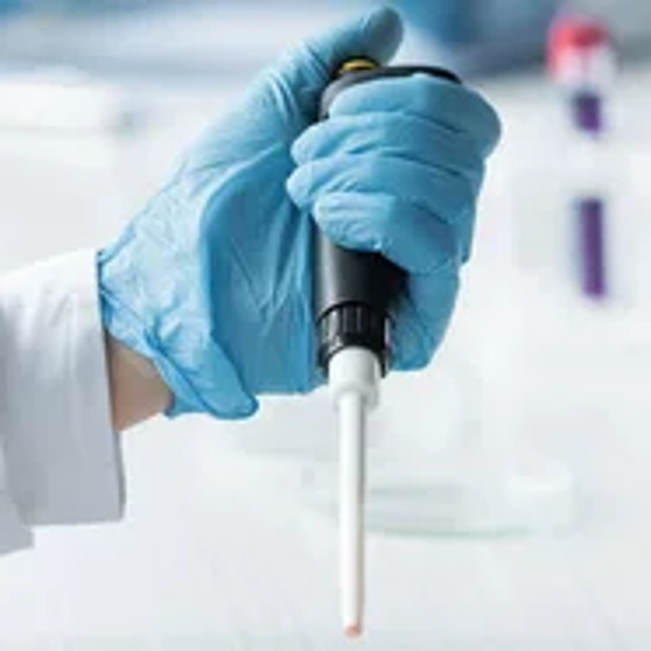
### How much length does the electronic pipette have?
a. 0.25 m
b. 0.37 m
a

